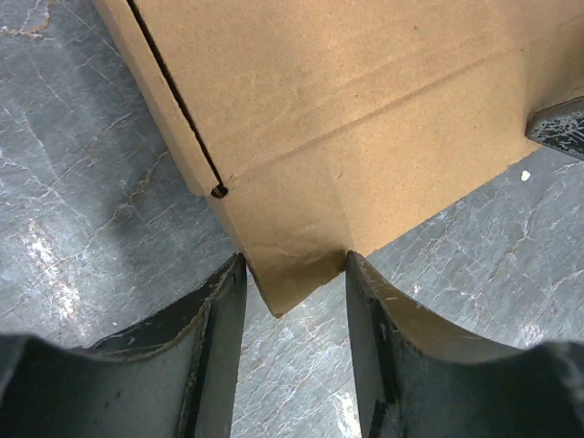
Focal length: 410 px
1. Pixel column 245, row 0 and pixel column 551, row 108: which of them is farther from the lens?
pixel column 551, row 108
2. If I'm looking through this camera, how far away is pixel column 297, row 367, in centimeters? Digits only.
19.2
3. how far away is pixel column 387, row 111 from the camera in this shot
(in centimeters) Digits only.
13.7
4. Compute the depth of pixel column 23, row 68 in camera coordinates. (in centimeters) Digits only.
14.3
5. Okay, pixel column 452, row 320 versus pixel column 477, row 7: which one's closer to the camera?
pixel column 477, row 7
